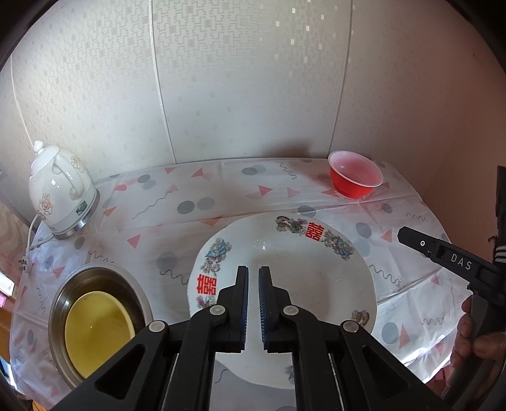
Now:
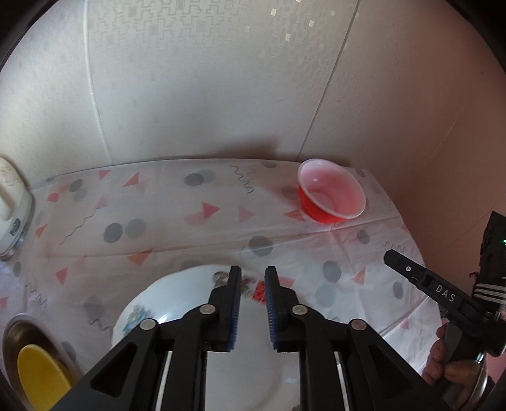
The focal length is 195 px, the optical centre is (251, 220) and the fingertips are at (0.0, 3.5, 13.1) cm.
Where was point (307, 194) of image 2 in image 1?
[337, 172]
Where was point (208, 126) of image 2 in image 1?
[256, 132]
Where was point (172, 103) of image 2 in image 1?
[228, 115]
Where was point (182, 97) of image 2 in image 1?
[235, 110]
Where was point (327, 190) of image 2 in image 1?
[353, 175]
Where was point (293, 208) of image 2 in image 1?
[328, 188]
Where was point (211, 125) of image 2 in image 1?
[258, 131]
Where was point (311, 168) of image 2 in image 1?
[339, 157]
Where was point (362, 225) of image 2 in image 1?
[385, 200]
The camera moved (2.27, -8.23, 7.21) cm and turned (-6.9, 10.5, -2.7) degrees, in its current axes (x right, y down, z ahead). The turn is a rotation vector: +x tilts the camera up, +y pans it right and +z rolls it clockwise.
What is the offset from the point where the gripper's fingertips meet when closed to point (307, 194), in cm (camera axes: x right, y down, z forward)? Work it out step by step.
Match in image 1: (337, 172)
Lens distortion: too large to triangulate
Estimated depth ≈ 24.7 cm
Right of the camera ≈ 7.3 cm
Down from the camera ≈ -3.5 cm
From the fingertips = (right, down, depth) − fingertips = (7.3, -3.5, 24.7) − (0.0, 3.5, 13.1) = (7.3, -7.0, 11.6) cm
Between the fingers? no
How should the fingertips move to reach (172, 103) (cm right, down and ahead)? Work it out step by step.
Match in image 1: (228, 115)
Lens distortion: too large to triangulate
Estimated depth ≈ 24.0 cm
Right of the camera ≈ -12.1 cm
Down from the camera ≈ -17.9 cm
From the fingertips = (right, down, depth) − fingertips = (-12.1, -17.9, 24.0) − (0.0, 3.5, 13.1) = (-12.1, -21.4, 10.9) cm
Between the fingers? no
